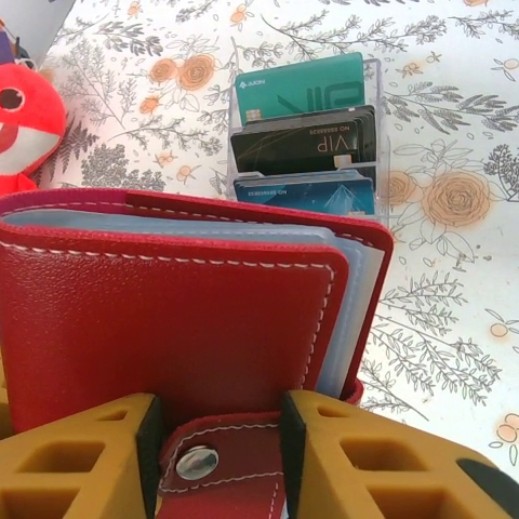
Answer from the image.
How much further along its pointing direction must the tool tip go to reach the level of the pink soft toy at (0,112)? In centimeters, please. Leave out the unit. 34.6
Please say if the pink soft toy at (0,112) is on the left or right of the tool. left
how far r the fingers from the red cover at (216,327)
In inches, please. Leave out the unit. 1.0
